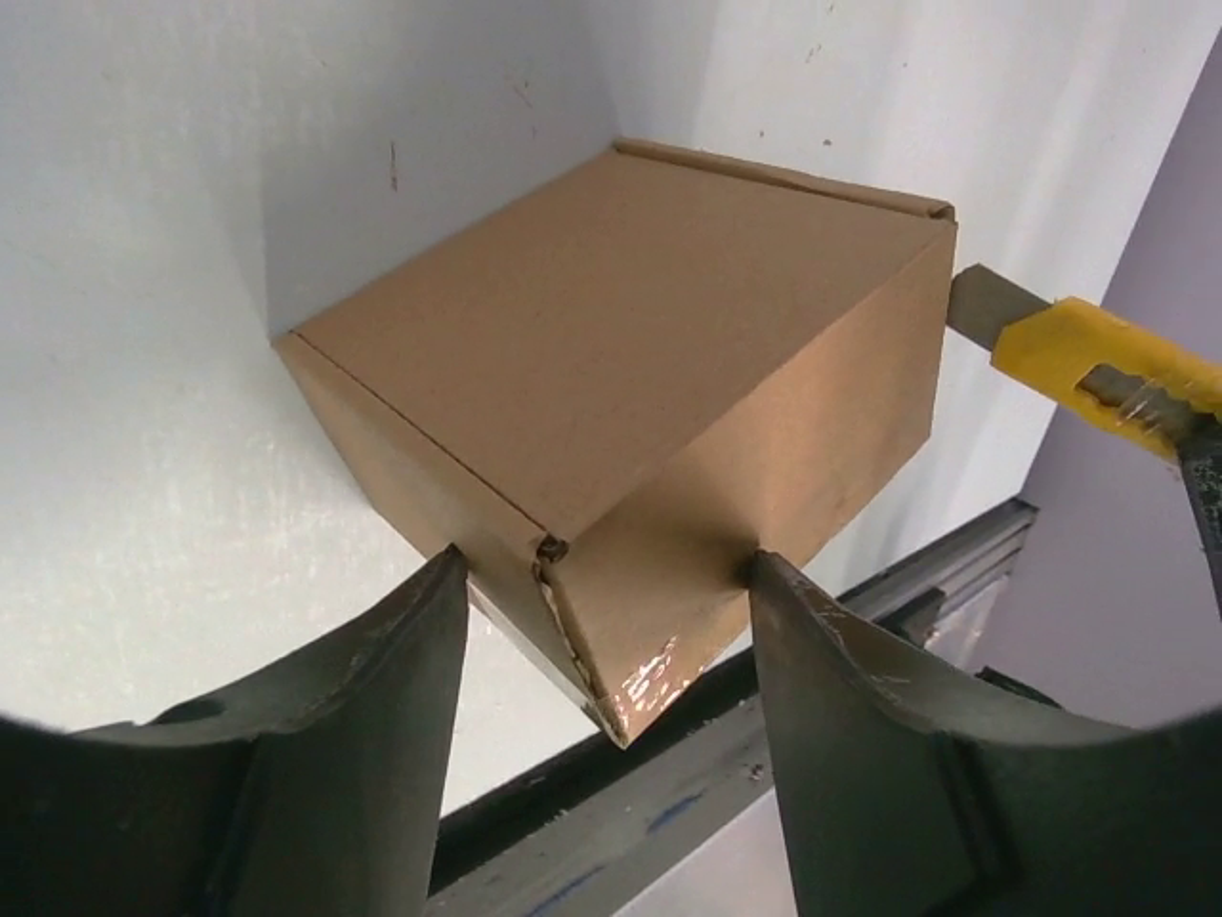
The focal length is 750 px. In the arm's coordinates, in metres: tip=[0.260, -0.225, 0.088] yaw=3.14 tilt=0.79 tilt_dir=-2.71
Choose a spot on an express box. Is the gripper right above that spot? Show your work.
Express box: at (631, 365)
Where the gripper would land: (608, 553)
Gap right in the picture ≈ 0.007 m
Gap up in the picture ≈ 0.038 m
Picture right, in the arm's axes = (cos(yaw), sin(yaw)) = (cos(3.14), sin(3.14)) = (-1.000, 0.002)
Picture up, in the arm's axes = (-sin(yaw), cos(yaw)) = (-0.002, -1.000)
Move = gap right × picture right + gap up × picture up = 0.007 × (-1.000, 0.002) + 0.038 × (-0.002, -1.000) = (-0.007, -0.038) m
Target = tip + move = (0.260, -0.225) + (-0.007, -0.038) = (0.253, -0.263) m
Distance to move = √((-0.007)² + (-0.038)²) = 0.039 m
Lined up (within 0.02 m)? 0.039 ≥ 0.02, so no
